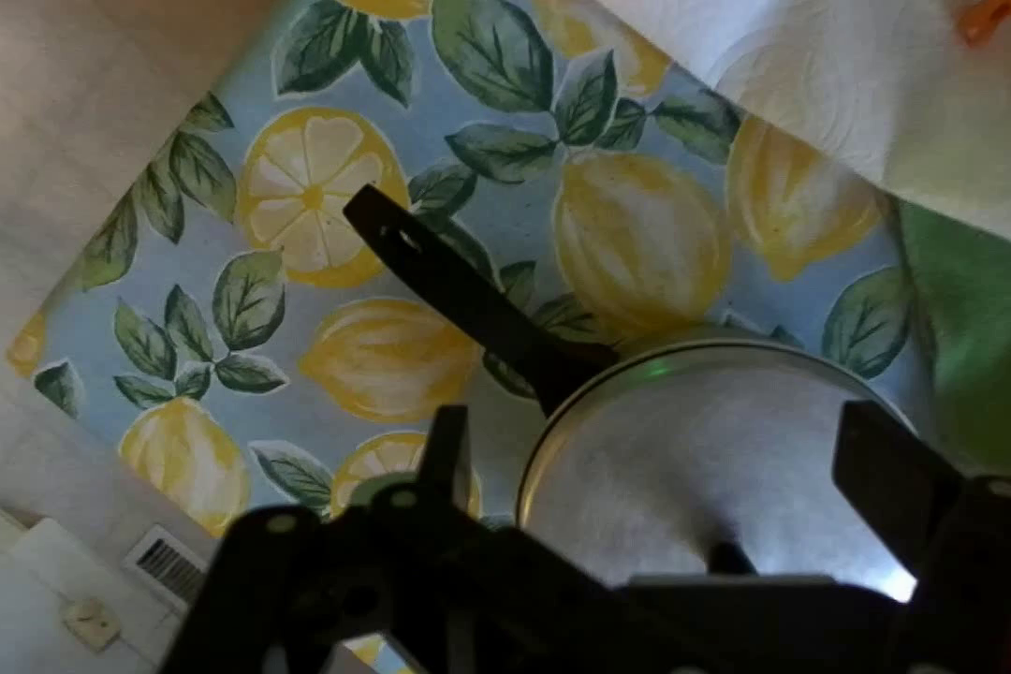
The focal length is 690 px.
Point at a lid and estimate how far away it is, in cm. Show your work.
Pixel: (680, 466)
Edge pixels: (716, 543), (726, 340)
Size in the image = √((726 - 716)² + (543 - 340)²) = 203 px
Physical size ≈ 7.5 cm
Depth = focal length × physical size / size in the image = 690 × 7.5 / 203 = 25.5 cm
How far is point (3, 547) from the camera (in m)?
1.351
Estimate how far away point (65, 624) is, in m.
1.299
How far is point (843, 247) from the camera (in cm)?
28.5
